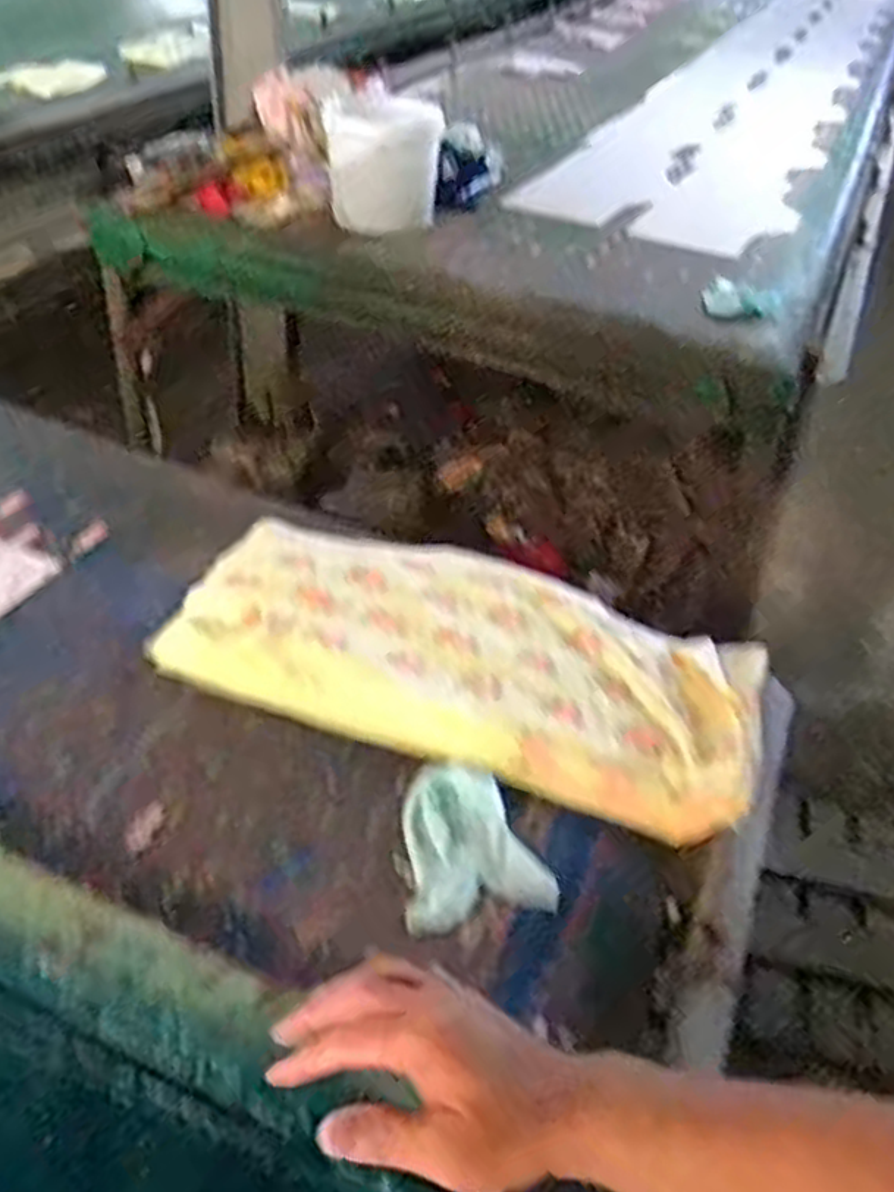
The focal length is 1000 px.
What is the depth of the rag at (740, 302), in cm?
154.1
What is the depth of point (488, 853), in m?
0.760
